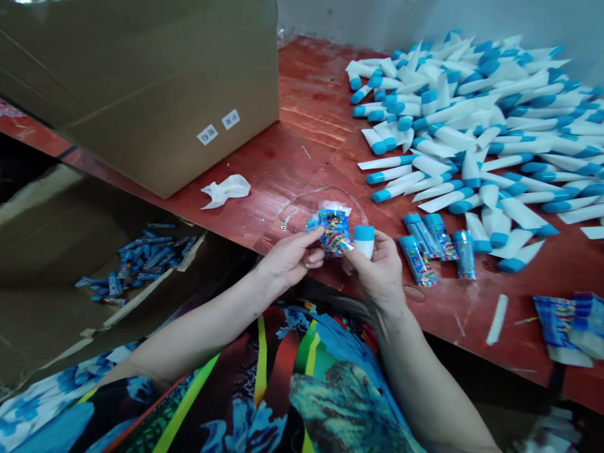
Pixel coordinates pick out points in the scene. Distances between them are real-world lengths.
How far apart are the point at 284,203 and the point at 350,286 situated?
0.24 meters

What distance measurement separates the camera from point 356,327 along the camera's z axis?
1.305ft

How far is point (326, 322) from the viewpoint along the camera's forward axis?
35.2cm

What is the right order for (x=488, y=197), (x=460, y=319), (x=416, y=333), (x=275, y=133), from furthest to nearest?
(x=275, y=133)
(x=488, y=197)
(x=460, y=319)
(x=416, y=333)

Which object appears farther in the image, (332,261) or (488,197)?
(488,197)

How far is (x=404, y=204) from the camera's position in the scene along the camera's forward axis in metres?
0.43

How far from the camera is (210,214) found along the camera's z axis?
15.26 inches

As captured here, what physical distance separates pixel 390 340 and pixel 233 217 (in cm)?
35.9

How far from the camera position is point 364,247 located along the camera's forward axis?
0.29 metres

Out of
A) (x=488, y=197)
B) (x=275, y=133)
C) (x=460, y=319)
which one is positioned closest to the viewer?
(x=460, y=319)

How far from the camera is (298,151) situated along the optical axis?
46.5 centimetres

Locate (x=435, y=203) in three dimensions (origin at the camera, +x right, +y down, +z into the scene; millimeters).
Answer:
(264, -61, 424)

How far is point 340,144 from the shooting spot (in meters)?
0.48

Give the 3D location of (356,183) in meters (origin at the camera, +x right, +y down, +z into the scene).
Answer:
(0.116, -0.125, 0.441)

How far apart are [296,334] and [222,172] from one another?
42.9 centimetres

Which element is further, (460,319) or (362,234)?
(460,319)

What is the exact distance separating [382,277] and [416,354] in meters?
0.13

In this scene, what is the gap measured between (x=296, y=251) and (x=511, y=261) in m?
0.39

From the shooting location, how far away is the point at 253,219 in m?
0.39

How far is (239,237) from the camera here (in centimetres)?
36.8

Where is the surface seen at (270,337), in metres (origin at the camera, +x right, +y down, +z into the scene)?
(-0.049, 0.223, 0.296)

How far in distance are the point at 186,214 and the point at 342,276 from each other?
1.133 ft

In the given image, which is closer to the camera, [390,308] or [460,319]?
[390,308]
